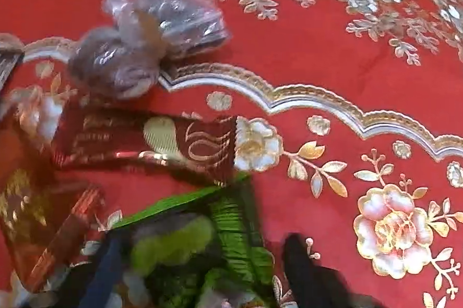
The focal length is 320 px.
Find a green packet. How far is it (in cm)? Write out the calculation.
Pixel: (197, 244)
Edge pixels: (147, 289), (262, 238)
Span in pixels = √((262 − 147)² + (289 − 238)²) = 126 px
Physical span ≈ 4.9 cm
Depth = focal length × physical span ÷ span in pixels = 320 × 4.9 ÷ 126 = 12.4 cm
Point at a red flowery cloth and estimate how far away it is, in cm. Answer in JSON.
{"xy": [356, 72], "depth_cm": 16.7}
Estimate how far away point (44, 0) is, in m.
0.186
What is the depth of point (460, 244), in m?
0.130
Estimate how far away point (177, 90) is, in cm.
15.9
